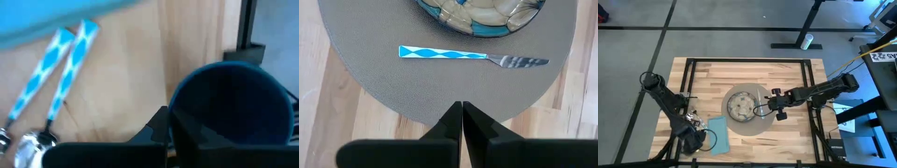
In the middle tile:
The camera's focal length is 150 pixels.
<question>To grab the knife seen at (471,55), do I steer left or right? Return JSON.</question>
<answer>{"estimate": "right"}</answer>
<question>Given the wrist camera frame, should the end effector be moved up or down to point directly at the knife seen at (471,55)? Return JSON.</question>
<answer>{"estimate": "up"}</answer>
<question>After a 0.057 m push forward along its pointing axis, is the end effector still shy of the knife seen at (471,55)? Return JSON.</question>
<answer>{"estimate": true}</answer>
